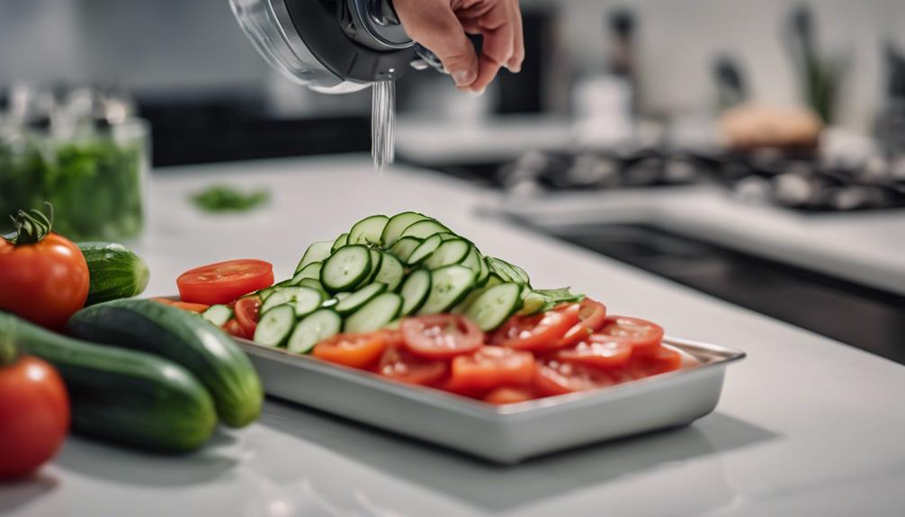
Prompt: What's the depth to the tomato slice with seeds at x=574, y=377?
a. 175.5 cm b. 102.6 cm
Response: b

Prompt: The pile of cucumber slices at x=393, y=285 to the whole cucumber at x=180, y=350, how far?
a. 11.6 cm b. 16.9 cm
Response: b

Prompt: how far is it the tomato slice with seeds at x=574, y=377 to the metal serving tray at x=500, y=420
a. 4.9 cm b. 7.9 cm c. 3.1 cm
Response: b

